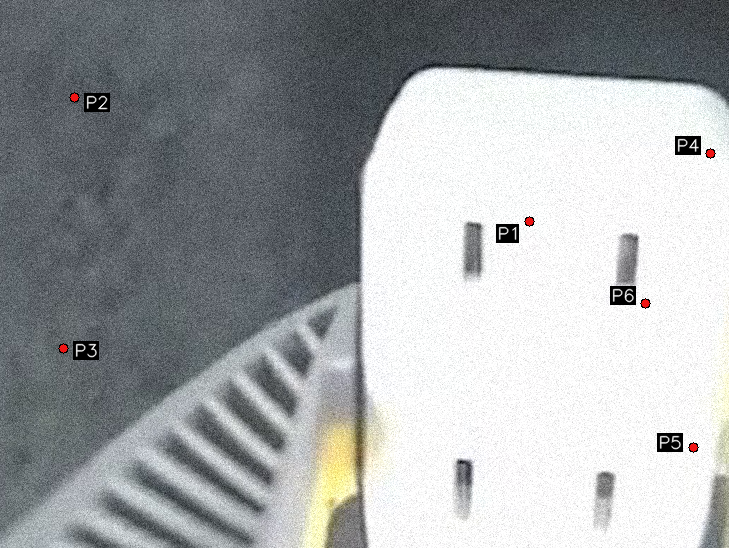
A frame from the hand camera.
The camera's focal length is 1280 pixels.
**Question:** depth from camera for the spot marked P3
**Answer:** 5.0 inches

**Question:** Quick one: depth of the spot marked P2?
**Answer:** 4.5 inches

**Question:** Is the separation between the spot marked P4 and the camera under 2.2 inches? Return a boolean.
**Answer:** false

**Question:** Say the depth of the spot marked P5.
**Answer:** 4.4 inches

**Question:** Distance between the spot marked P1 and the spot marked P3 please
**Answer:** 1.9 inches

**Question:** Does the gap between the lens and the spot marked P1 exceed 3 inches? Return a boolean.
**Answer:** true

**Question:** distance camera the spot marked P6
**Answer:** 4.1 inches

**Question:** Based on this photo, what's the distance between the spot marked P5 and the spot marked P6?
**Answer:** 0.6 inches

